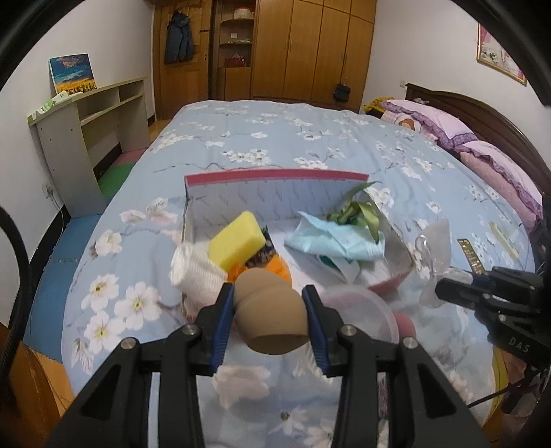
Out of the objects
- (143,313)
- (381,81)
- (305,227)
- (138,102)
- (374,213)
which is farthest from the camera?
(381,81)

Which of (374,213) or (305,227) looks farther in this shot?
(305,227)

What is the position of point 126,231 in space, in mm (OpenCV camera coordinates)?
(-230, -8, 292)

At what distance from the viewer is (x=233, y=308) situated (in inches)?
4.24

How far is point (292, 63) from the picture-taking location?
2008 mm

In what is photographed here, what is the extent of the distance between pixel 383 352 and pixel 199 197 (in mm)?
267

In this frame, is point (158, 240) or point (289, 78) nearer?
point (158, 240)

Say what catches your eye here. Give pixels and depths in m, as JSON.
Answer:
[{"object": "red box", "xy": [276, 175], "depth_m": 0.276}, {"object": "white roll", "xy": [196, 272], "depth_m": 0.183}, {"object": "light blue pack", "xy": [338, 241], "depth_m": 0.238}, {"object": "yellow sponge", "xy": [238, 243], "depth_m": 0.231}, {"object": "tan makeup sponge", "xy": [272, 315], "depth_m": 0.094}]

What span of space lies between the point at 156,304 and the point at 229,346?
0.096 metres

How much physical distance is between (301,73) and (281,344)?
9.774 ft

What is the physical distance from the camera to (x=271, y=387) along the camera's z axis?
16.8cm

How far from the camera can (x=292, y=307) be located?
0.098 meters

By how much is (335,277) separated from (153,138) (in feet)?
8.632

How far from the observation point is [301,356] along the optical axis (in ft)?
0.631

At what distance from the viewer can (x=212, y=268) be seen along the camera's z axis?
0.683 ft

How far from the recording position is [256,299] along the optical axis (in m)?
0.100

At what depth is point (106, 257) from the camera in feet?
0.820

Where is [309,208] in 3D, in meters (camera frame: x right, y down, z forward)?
(0.070, -0.044, 0.337)
